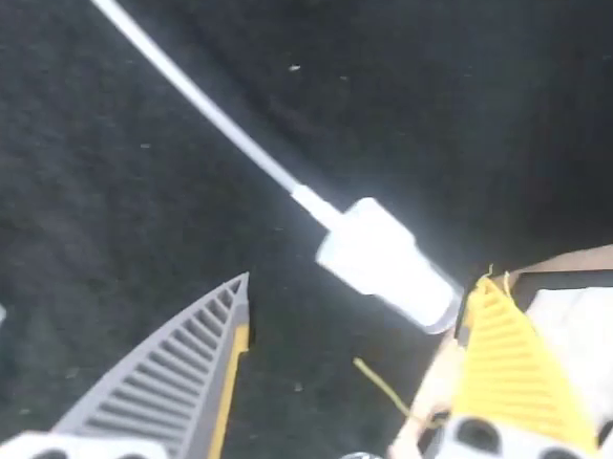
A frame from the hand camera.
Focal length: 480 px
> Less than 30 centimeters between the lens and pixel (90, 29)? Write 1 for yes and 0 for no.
1
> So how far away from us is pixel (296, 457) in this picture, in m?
about 0.159 meters
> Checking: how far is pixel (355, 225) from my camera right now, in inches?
about 6.0 inches
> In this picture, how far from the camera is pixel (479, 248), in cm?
about 15.5 centimeters
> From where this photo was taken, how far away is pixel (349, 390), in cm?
about 15.7 centimeters
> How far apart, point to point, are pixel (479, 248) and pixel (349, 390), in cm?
about 6.3 centimeters
